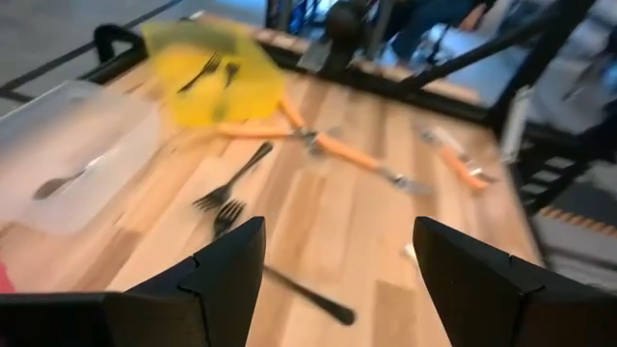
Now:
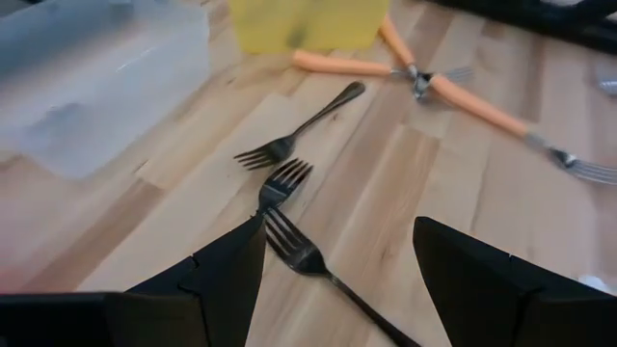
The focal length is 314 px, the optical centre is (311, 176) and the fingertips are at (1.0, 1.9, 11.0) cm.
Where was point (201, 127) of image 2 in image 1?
[160, 185]
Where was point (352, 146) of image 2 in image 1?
[269, 187]
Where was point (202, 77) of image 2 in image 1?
[153, 148]
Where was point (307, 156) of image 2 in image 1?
[240, 197]
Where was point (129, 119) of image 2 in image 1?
[108, 185]
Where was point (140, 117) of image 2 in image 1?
[114, 182]
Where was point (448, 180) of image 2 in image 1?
[332, 203]
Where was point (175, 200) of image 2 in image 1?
[153, 238]
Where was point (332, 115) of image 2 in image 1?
[253, 167]
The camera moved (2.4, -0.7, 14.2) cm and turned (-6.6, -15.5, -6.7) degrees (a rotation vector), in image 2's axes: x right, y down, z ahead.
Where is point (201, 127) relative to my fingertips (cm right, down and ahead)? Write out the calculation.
Same point in image 1: (160, 185)
Lens distortion: small
Without the rotation = (160, 185) rotated by (6.6, 15.5, 6.7) degrees = (256, 138)
Disparity in x = 256 - 201 = 55 px
Pixels from centre = 256 - 311 = -55 px
Depth = (focal length * move right - pixels from centre * move ahead) / disparity = (314 * 2.4 - (-55) * 14.2) / 55 = (753.6 - (-781)) / 55 = 1534.6 / 55 = 27.9 cm
Right of the camera = (x - centre x) * depth / focal length = (201 - 311) * 27.9 / 314 = -9.8 cm
Down from the camera = (y - centre y) * depth / focal length = (127 - 176) * 27.9 / 314 = -4.4 cm
Offset = (right, down, depth) - fingertips = (-9.8, -4.4, 27.9) - (1.0, 1.9, 11.0) = (-10.8, -6.3, 16.9) cm
Between the fingers? no
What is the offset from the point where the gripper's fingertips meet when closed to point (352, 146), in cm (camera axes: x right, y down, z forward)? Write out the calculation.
Same point in image 1: (269, 187)
Lens distortion: small
Without the rotation = (269, 187) rotated by (6.6, 15.5, 6.7) degrees = (356, 151)
Disparity in y = 151 - 146 = 5 px, too small to triangulate
Estimated depth ≈ 28.7 cm
Right of the camera = (x - centre x) * depth / focal length = (352 - 311) * 28.7 / 314 = 3.7 cm
Down from the camera = (y - centre y) * depth / focal length = (146 - 176) * 28.7 / 314 = -2.7 cm
Offset = (right, down, depth) - fingertips = (3.7, -2.7, 28.7) - (1.0, 1.9, 11.0) = (2.7, -4.6, 17.7) cm
Between the fingers? no
